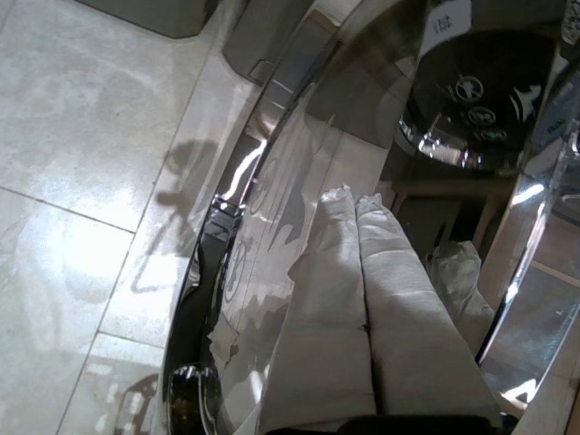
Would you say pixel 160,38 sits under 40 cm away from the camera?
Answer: Nope
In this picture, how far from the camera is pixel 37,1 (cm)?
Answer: 84.3 cm
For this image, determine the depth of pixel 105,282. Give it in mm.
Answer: 888 mm
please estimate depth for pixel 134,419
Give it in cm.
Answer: 91.0 cm
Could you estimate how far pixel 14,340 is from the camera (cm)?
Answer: 84.2 cm
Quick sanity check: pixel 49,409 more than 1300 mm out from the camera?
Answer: Nope
